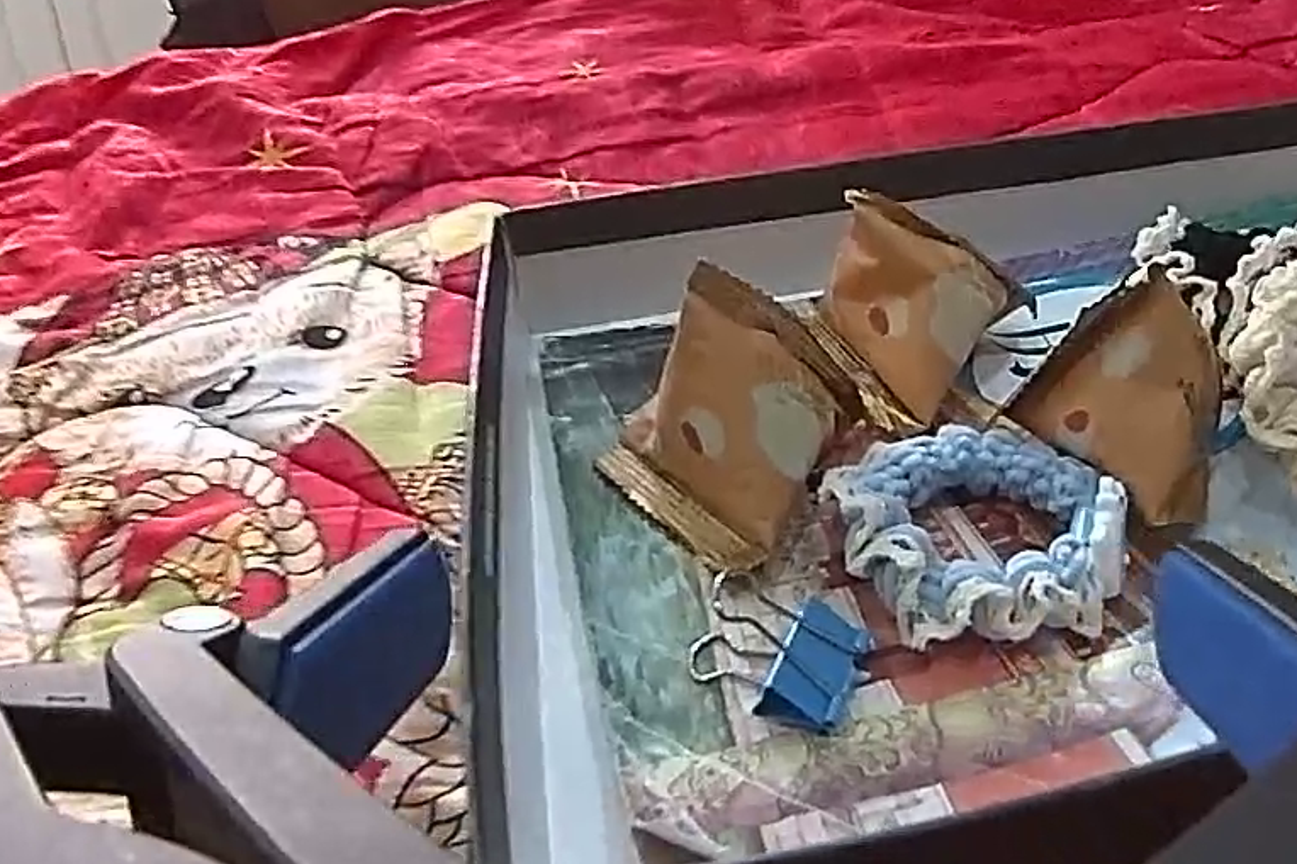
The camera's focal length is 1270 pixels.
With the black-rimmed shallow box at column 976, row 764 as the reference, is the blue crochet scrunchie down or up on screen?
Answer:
Up.
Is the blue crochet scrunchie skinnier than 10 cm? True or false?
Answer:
True.
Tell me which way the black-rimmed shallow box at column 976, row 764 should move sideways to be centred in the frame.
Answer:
Left.
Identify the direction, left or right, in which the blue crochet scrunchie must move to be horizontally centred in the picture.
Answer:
Left.
